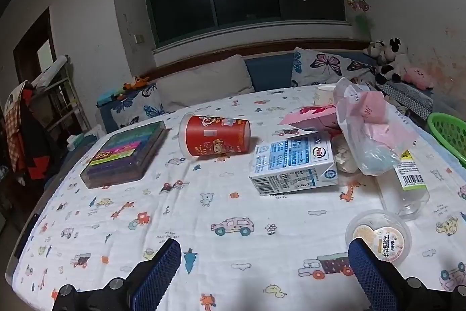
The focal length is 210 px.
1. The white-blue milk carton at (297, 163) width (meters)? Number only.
0.071
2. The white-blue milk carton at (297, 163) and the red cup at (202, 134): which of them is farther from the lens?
red cup
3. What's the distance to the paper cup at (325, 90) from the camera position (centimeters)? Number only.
35.2
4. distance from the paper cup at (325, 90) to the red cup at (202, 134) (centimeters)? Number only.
24.1
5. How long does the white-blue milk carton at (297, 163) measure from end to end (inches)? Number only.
4.0
